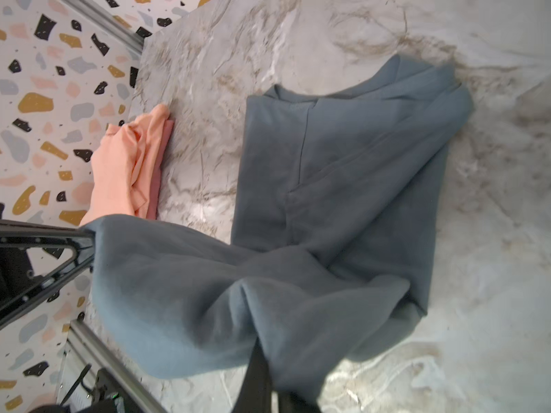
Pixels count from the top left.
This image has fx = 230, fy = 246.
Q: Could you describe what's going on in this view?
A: A piece of grey-blue fabric lies partly folded on a marble-patterned surface, with part of it lifted up near dark gripper parts. A folded pink piece of fabric sits to the left, and beyond the surface's edge there is a colourful terrazzo-style pattern.
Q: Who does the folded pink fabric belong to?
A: I can't tell who owns it from a photo.
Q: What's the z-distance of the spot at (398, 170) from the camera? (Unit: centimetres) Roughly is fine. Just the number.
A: 22
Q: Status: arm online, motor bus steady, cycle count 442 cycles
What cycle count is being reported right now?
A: 442 cycles
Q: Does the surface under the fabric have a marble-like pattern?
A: Yes, it has a pale, veined marble-like pattern.
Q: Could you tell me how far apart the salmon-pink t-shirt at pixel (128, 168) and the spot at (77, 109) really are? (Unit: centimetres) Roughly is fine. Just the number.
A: 33
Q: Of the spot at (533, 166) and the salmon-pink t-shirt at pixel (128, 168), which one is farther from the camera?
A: salmon-pink t-shirt at pixel (128, 168)
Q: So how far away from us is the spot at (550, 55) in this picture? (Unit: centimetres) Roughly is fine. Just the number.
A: 18
